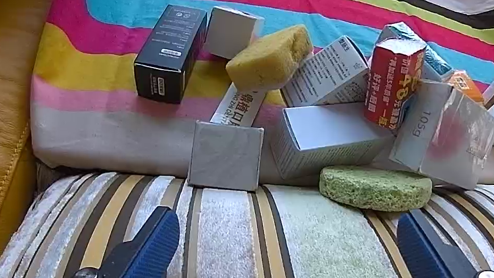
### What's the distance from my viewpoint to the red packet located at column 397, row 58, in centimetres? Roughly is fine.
20 centimetres.

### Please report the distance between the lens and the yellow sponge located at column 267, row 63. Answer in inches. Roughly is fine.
9 inches.

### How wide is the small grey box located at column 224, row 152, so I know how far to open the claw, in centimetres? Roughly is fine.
4 centimetres.

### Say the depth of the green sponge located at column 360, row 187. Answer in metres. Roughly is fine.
0.18 metres.

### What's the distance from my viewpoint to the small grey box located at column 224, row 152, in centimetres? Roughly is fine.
19 centimetres.

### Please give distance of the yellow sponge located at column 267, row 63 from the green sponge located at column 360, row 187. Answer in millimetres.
103 millimetres.

